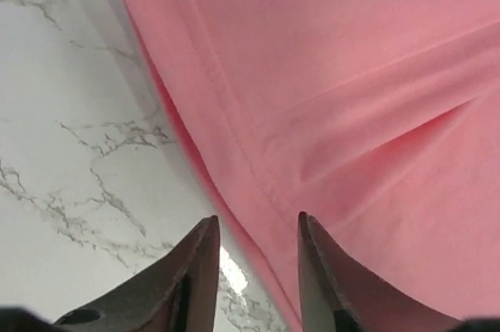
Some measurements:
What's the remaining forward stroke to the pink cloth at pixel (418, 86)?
About 78 mm
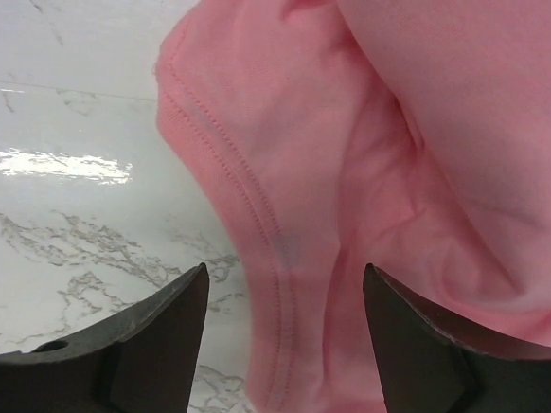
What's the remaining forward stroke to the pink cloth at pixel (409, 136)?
About 52 mm
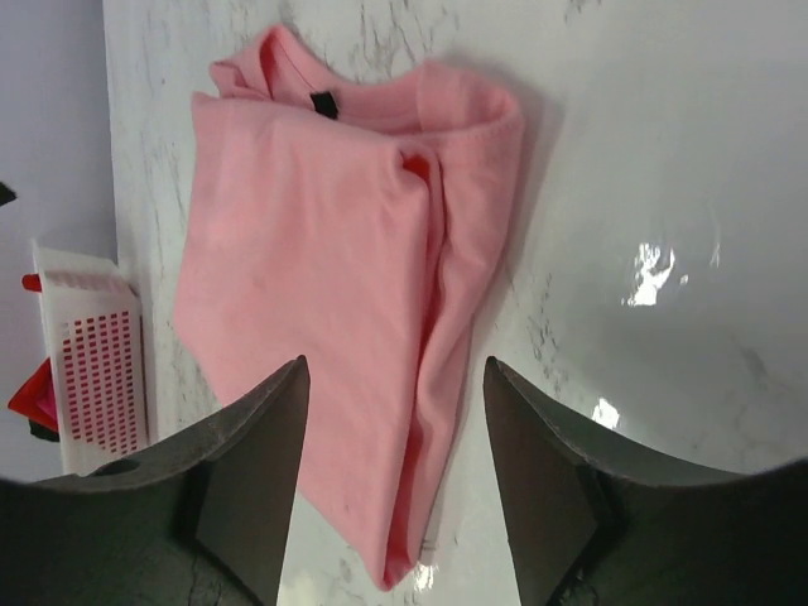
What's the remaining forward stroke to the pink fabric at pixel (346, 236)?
About 72 mm
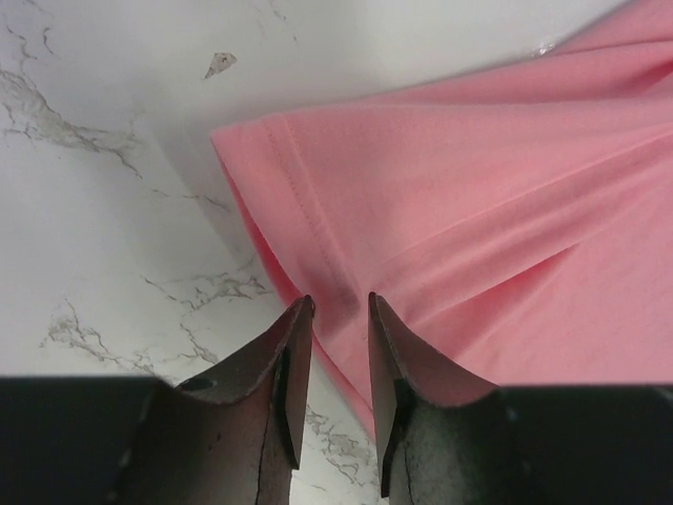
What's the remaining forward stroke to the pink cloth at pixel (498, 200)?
About 39 mm
